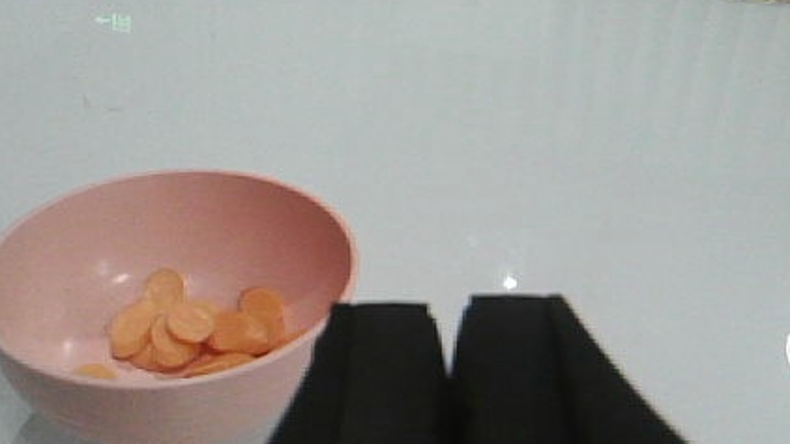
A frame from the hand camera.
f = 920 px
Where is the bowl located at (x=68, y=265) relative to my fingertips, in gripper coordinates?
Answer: Left by 14.6 centimeters; down by 11.2 centimeters; forward by 22.2 centimeters.
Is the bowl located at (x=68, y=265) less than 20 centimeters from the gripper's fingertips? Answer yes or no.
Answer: No.
